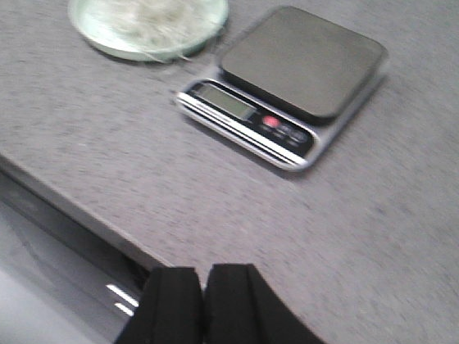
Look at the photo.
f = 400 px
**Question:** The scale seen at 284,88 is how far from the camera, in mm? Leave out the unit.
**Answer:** 389

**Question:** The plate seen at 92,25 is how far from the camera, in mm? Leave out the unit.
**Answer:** 477

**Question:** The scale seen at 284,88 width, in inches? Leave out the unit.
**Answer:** 5.6

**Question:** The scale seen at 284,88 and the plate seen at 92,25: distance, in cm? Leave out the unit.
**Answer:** 24.4

